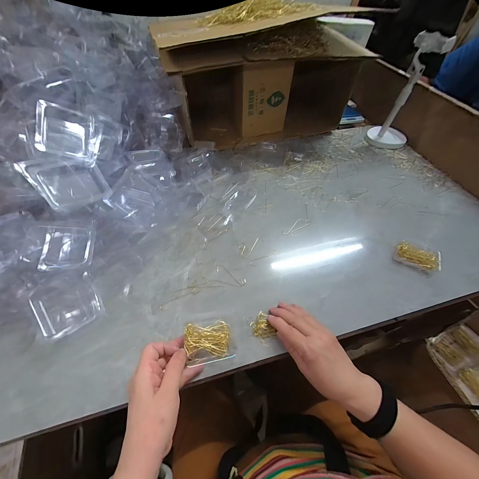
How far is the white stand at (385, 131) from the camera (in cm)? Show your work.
Opposite edges: (438, 32), (381, 148)
Physical size ≈ 37.3 cm
Size in the image = sqrt((438 - 381)^2 + (148 - 32)^2) = 129 px
Focal length ≈ 220 px
Depth = focal length * physical size / size in the image = 220 * 37.3 / 129 = 63.6 cm
